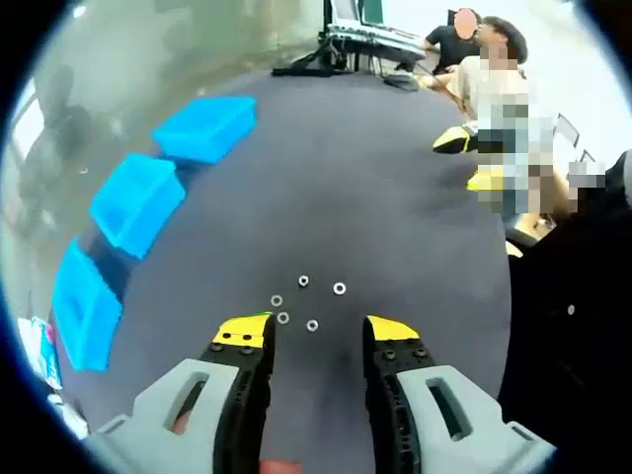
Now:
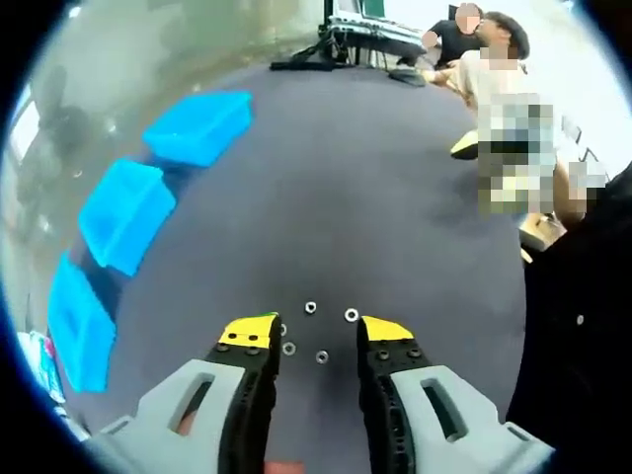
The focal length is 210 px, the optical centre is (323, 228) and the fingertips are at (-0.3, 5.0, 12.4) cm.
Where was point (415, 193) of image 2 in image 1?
[406, 190]
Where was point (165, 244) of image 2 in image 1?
[174, 233]
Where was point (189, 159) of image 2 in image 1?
[197, 157]
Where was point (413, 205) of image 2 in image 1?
[403, 202]
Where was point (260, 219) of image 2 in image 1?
[262, 212]
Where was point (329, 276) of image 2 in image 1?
[325, 268]
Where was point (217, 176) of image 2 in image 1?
[224, 173]
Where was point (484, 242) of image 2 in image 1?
[471, 235]
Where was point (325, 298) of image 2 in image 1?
[322, 289]
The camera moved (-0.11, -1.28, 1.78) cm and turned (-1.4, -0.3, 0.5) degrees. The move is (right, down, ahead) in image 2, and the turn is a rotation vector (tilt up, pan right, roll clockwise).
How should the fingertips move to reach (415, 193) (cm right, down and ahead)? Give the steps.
In image 1: (406, 190)
Lens distortion: small
With the camera's turn undone = (406, 190) rotated by (1.4, 0.3, -0.5) degrees = (407, 184)
Shift in y = 184 - 193 = -9 px, too small to triangulate
Estimated depth ~ 21.1 cm
Right of the camera ~ 10.0 cm
Down from the camera ~ -3.9 cm
From the fingertips = (right, down, depth) - fingertips = (10.0, -3.9, 21.1) - (-0.3, 5.0, 12.4) = (10.3, -8.9, 8.7) cm
Between the fingers? no
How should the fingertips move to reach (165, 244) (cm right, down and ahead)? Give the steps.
In image 1: (174, 233)
Lens distortion: too large to triangulate
Estimated depth ~ 17.8 cm
Right of the camera ~ -17.0 cm
Down from the camera ~ 1.7 cm
From the fingertips = (right, down, depth) - fingertips = (-17.0, 1.7, 17.8) - (-0.3, 5.0, 12.4) = (-16.7, -3.3, 5.4) cm
Between the fingers? no
